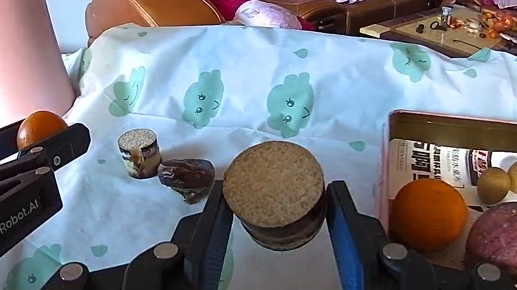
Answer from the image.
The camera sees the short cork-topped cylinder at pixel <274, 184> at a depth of 4.2 inches.
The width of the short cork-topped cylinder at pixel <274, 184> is 1.3 inches.
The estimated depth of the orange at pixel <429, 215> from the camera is 6.2 inches.
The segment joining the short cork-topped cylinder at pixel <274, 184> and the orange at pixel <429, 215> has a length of 4.1 inches.
